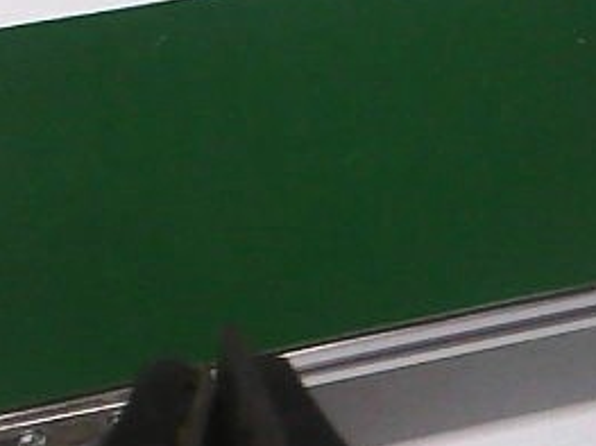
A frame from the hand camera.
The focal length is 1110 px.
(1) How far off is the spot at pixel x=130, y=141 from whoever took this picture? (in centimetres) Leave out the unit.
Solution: 35.3
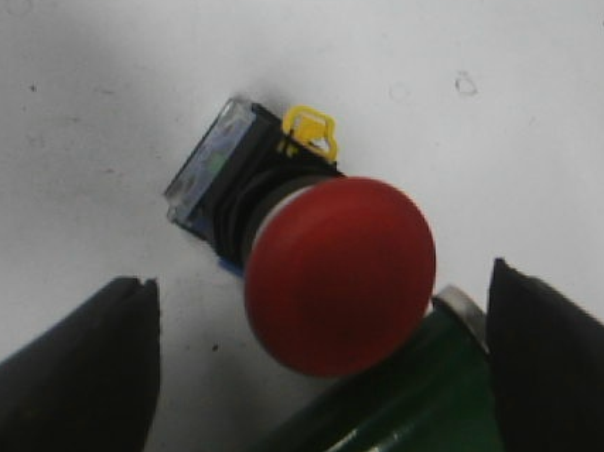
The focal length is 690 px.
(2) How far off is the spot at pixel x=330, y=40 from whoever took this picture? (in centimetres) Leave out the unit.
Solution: 19.3
